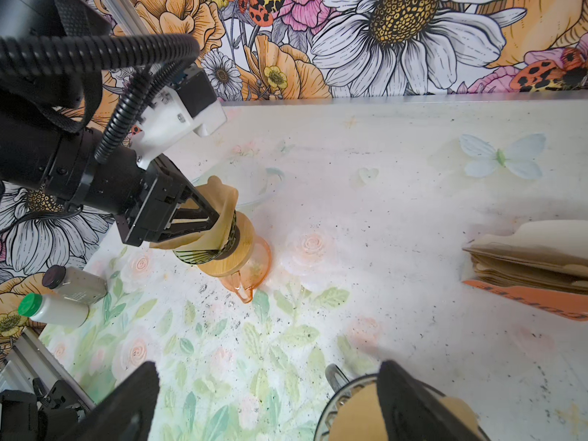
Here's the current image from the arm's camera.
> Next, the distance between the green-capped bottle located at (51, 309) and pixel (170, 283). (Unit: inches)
around 9.0 inches
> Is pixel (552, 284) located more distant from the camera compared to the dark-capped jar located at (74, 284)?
no
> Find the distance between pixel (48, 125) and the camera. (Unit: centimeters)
around 15.5 centimeters
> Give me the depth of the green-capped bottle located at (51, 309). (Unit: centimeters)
around 42.2 centimeters
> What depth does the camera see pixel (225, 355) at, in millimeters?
around 376 millimeters
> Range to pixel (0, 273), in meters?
around 0.467 meters
